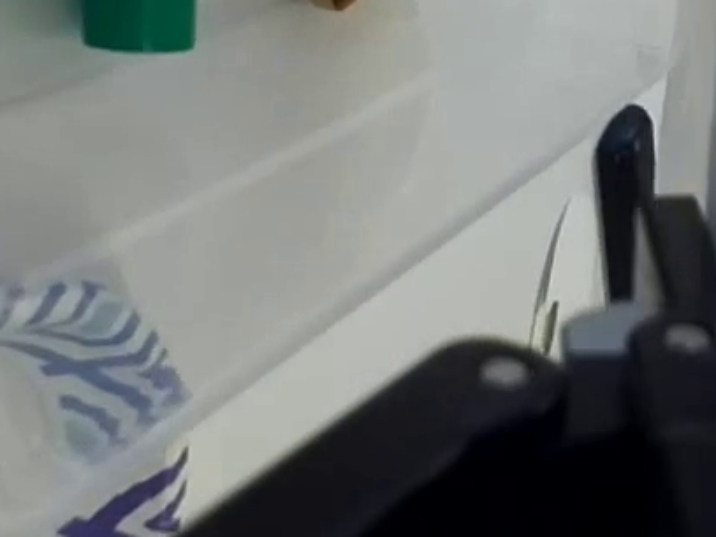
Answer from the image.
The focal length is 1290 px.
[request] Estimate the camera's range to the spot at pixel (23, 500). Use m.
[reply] ~0.229 m.
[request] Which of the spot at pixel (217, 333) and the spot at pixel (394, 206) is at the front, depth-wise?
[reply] The spot at pixel (217, 333).
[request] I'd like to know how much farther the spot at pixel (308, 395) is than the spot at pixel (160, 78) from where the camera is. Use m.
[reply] ~0.139 m.
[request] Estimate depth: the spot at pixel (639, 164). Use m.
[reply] ~0.759 m.
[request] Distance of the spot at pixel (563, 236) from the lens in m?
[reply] ~0.742 m.
